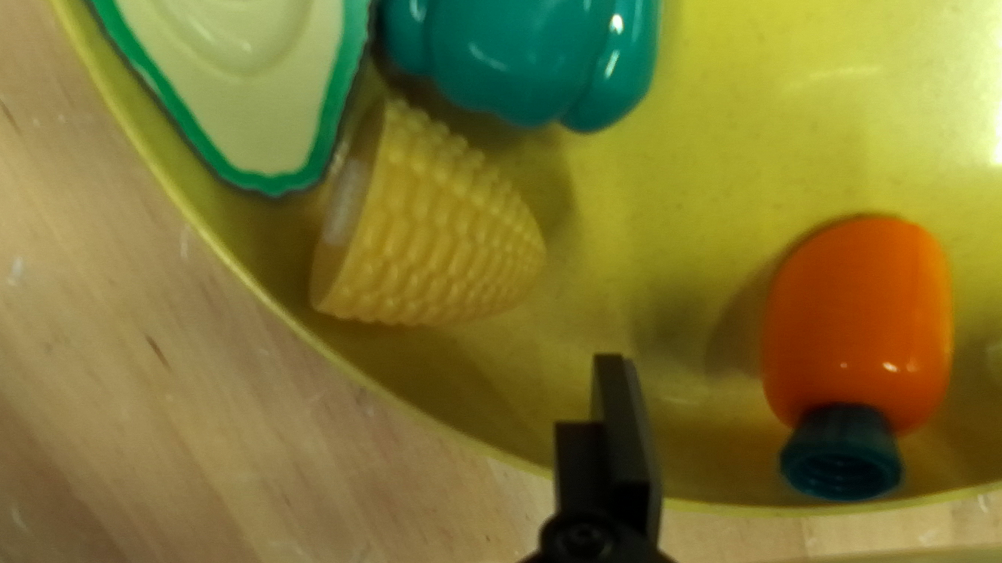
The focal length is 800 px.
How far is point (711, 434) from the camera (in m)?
0.176
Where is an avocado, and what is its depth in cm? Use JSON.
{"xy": [244, 64], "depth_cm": 12.6}
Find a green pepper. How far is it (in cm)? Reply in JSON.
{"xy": [525, 41], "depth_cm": 11.9}
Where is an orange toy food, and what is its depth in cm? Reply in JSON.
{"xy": [862, 322], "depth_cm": 14.5}
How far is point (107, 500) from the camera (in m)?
0.207
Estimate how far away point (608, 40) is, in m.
0.123
